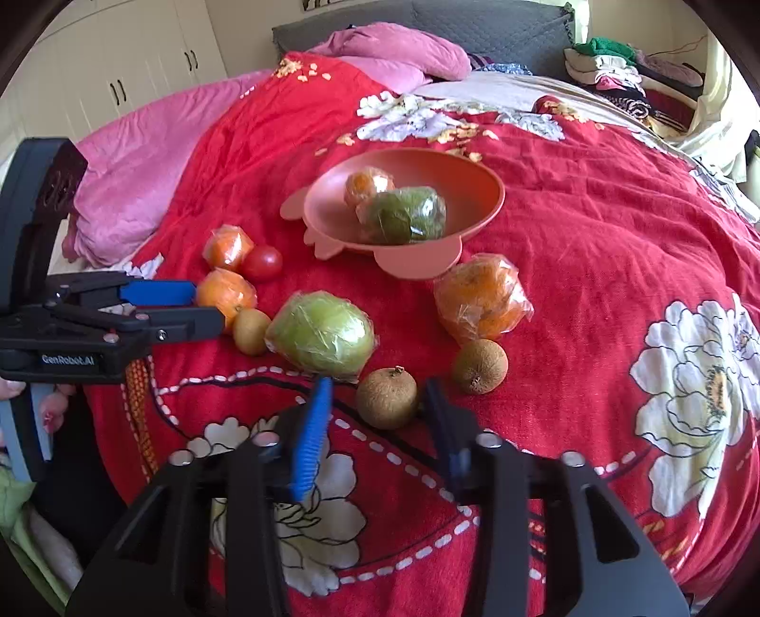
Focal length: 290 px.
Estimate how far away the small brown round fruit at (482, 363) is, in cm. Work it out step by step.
Real size ≈ 2.4 cm
Opposite edges: (458, 386), (501, 347)
Size in the image = √((501 − 458)² + (386 − 347)²) = 58 px
Depth = focal length × real size ÷ size in the image = 290 × 2.4 ÷ 58 = 12.0 cm
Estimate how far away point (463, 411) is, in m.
0.090
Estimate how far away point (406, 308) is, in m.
0.156
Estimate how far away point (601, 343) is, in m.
0.109
